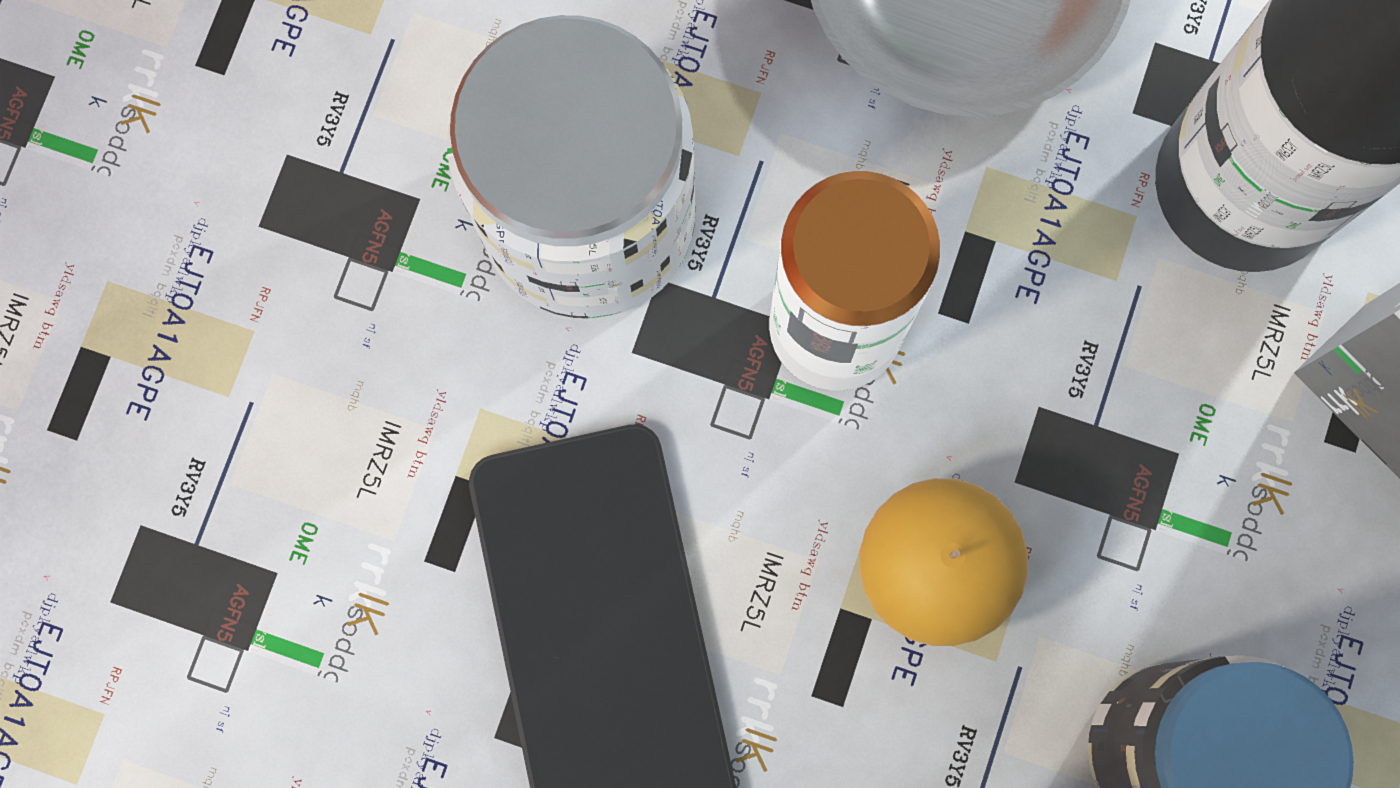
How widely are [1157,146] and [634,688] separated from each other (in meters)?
0.30

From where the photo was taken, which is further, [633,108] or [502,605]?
[502,605]

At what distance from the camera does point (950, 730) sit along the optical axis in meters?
0.73

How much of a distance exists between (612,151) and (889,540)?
6.90 inches

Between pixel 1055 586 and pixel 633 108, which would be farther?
pixel 1055 586

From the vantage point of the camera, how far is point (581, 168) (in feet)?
2.11

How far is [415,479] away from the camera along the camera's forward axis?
749 millimetres

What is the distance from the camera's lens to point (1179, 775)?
61.1 cm

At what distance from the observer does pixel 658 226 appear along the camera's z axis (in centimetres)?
66.4

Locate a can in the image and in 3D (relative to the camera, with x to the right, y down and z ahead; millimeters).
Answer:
[851,278], at (50, -38, 624)

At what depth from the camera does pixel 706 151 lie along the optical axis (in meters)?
0.77

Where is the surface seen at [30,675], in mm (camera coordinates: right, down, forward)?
(-260, 109, 737)

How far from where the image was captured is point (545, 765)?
0.72 metres

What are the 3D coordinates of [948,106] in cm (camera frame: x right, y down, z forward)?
(9.8, -11.3, 74.6)

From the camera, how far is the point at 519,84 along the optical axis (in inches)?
25.54

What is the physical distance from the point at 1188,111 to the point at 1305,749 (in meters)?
0.25

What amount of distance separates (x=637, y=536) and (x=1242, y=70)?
0.924 feet

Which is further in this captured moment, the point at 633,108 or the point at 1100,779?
the point at 1100,779
